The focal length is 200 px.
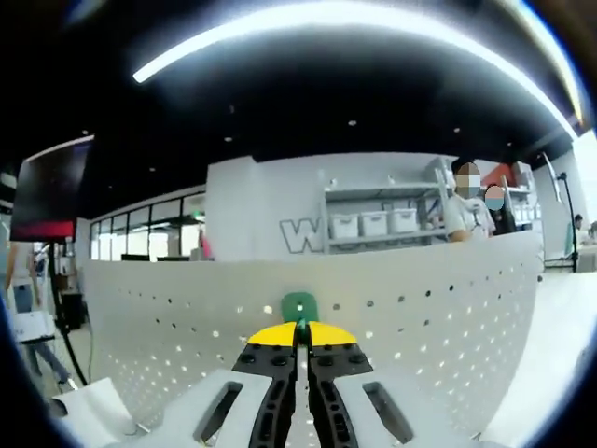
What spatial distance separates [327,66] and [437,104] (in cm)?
147.0

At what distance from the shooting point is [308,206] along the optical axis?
2745mm

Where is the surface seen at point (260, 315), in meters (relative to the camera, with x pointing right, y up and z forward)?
(-0.032, -0.066, 0.142)

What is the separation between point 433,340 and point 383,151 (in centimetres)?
320.4

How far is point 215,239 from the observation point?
2.632m

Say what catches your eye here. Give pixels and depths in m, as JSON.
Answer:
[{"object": "green hook", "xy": [299, 305], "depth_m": 0.135}, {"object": "pegboard", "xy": [448, 308], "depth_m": 0.127}]

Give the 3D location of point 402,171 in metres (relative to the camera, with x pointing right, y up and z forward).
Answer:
(1.511, 0.897, 2.615)

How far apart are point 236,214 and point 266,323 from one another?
2708 millimetres

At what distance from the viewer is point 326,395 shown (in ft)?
0.157

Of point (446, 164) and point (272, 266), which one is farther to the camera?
point (446, 164)

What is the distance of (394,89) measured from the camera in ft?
5.276

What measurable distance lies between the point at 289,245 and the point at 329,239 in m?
0.825

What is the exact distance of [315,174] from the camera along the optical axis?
9.138ft

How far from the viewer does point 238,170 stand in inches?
109.37

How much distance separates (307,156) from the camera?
2.862 metres

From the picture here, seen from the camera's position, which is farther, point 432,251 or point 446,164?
point 446,164

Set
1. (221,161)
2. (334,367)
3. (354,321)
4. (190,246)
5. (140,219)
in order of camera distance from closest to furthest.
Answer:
(334,367) → (354,321) → (221,161) → (190,246) → (140,219)

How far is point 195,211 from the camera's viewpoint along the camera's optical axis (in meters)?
3.514
